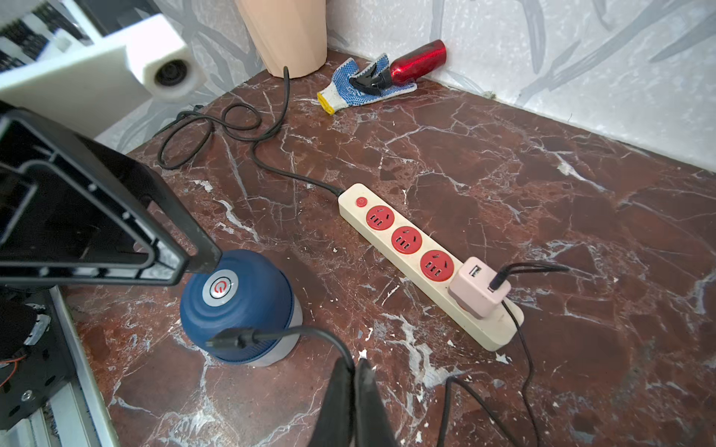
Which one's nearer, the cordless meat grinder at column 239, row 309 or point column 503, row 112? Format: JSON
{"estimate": "cordless meat grinder at column 239, row 309"}
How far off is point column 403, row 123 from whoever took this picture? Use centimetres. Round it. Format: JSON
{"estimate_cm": 47}
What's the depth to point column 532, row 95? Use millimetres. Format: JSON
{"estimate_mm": 472}
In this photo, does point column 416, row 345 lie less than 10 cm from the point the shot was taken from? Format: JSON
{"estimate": false}
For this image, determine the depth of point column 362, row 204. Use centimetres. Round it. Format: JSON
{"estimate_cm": 34}
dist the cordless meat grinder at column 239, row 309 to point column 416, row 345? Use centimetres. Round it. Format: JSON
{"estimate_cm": 19}
